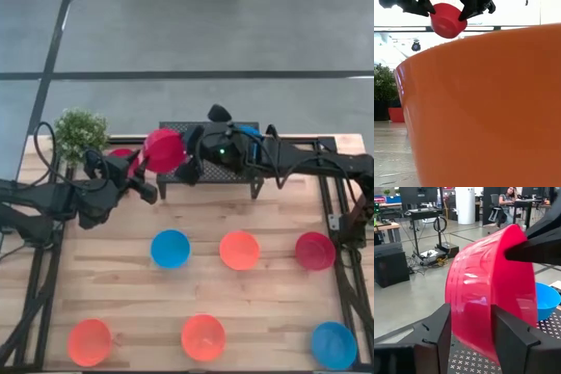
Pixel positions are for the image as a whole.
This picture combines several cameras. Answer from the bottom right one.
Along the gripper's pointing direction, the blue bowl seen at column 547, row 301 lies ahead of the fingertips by 27.7 cm.
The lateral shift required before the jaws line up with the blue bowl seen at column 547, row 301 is 21.3 cm right.
